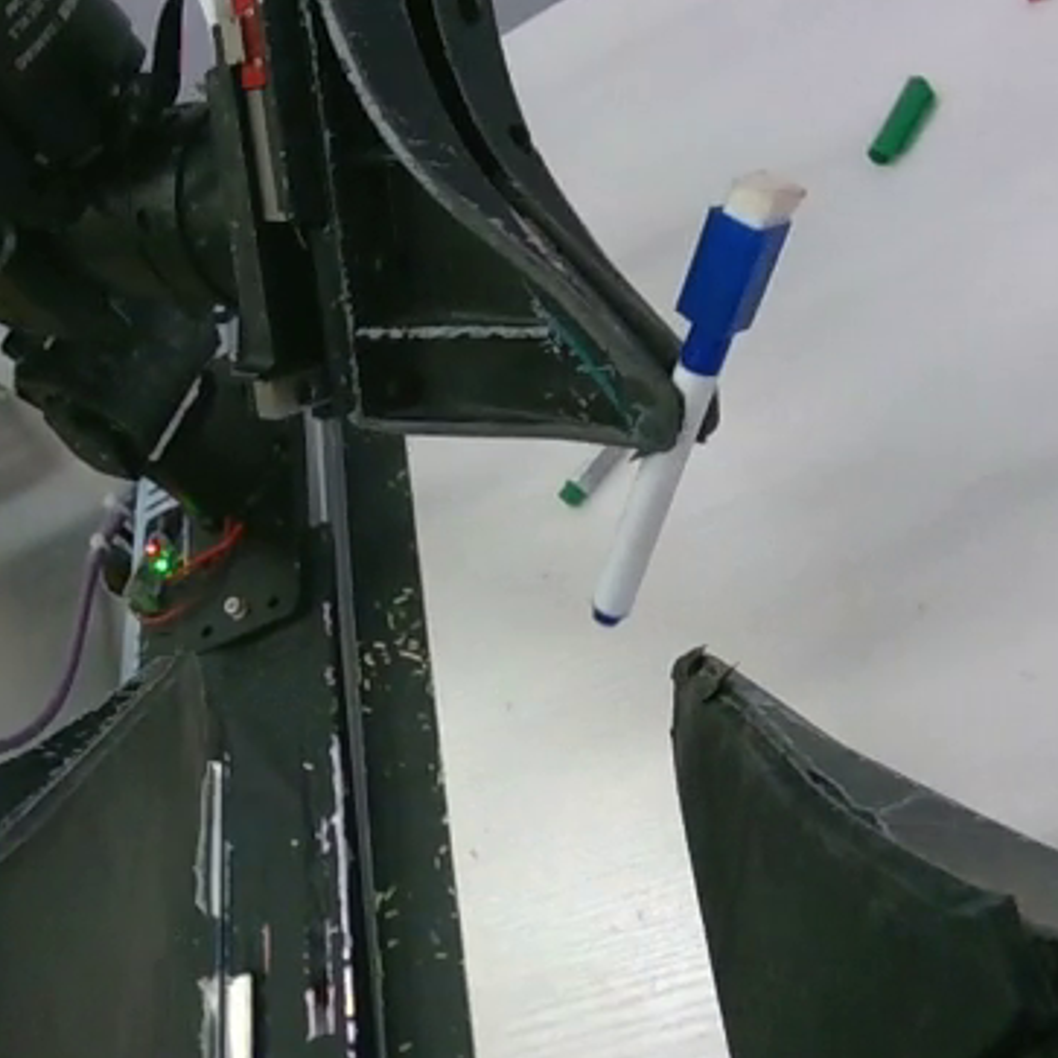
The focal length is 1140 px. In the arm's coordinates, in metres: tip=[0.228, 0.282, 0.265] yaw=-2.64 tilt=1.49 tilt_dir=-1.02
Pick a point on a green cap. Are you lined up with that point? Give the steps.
Green cap: at (913, 103)
Spot straight below the gripper: (857, 1020)
Gap right in the image ≈ 0.098 m
Gap up in the image ≈ 0.360 m
Image right, in the arm's axes = (cos(yaw), sin(yaw)) = (cos(-2.64), sin(-2.64)) = (-0.877, -0.481)
Image up, in the arm's axes = (-sin(yaw), cos(yaw)) = (0.481, -0.877)
Move = gap right × image right + gap up × image up = 0.098 × (-0.877, -0.481) + 0.360 × (0.481, -0.877) = (0.087, -0.363) m
Goal = tip + move = (0.228, 0.282) + (0.087, -0.363) = (0.315, -0.081) m
Length of the move = √(0.087² + (-0.363)²) = 0.373 m
Lined up (within 0.02 m)? 0.373 ≥ 0.02, so no
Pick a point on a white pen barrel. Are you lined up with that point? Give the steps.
White pen barrel: at (657, 482)
Spot straight below the gripper: (857, 1020)
Gap right in the image ≈ 0.010 m (measured parallel to the ground, though from here the point appears left of the landing spot)
Gap up in the image ≈ 0.080 m
Image right, in the arm's axes = (cos(yaw), sin(yaw)) = (cos(-2.64), sin(-2.64)) = (-0.877, -0.481)
Image up, in the arm's axes = (-sin(yaw), cos(yaw)) = (0.481, -0.877)
Move = gap right × image right + gap up × image up = 0.010 × (-0.877, -0.481) + 0.080 × (0.481, -0.877) = (0.030, -0.075) m
Goal = tip + move = (0.228, 0.282) + (0.030, -0.075) = (0.258, 0.207) m
Length of the move = √(0.030² + (-0.075)²) = 0.081 m
Lined up (within 0.02 m)? 0.081 ≥ 0.02, so no
